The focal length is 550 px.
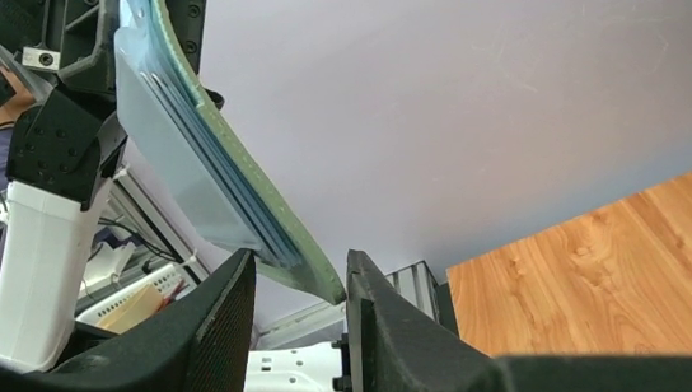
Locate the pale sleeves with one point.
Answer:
[172, 133]

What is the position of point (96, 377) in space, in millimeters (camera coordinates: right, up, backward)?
(-30, -21, -63)

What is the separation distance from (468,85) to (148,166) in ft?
1.410

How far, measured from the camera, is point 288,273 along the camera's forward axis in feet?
0.505

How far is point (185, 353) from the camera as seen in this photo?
0.258 ft

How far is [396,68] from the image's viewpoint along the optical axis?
0.664m

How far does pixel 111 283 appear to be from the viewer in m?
1.161

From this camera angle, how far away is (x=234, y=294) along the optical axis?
11.2 cm

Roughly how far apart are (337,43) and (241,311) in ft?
1.870

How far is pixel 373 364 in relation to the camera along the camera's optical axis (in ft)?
0.249

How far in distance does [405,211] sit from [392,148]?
0.321 ft

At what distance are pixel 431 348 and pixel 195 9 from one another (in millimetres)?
235

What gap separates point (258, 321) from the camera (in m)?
0.853

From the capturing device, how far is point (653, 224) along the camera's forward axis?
64.0cm

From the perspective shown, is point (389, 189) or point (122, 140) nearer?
point (122, 140)

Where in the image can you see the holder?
(321, 276)

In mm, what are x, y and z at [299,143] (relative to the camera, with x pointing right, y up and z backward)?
(-61, 69, -715)

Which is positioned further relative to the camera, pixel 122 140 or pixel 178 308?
pixel 122 140

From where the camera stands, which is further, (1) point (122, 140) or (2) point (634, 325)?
(2) point (634, 325)
